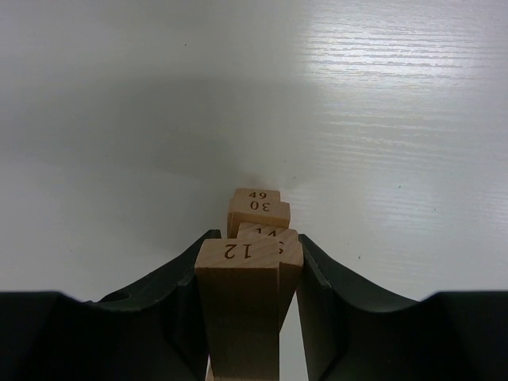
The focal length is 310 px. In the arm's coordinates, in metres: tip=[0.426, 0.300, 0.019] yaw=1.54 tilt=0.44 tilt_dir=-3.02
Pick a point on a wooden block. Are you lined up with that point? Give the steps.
Wooden block: at (274, 213)
Where the gripper would land: (253, 239)
Gap right in the picture ~ 0.010 m
Gap up in the picture ~ 0.017 m
Picture right, in the arm's axes = (cos(yaw), sin(yaw)) = (cos(1.54), sin(1.54)) = (0.031, 1.000)
Picture up, in the arm's axes = (-sin(yaw), cos(yaw)) = (-1.000, 0.031)
Move = gap right * picture right + gap up * picture up = 0.010 * (0.031, 1.000) + 0.017 * (-1.000, 0.031) = (-0.017, 0.011) m
New position = tip + move = (0.426, 0.300) + (-0.017, 0.011) = (0.409, 0.311) m
Distance to move = sqrt((-0.017)**2 + 0.011**2) = 0.02025 m
Lined up (within 0.02 m)? 0.02025 >= 0.02, so no
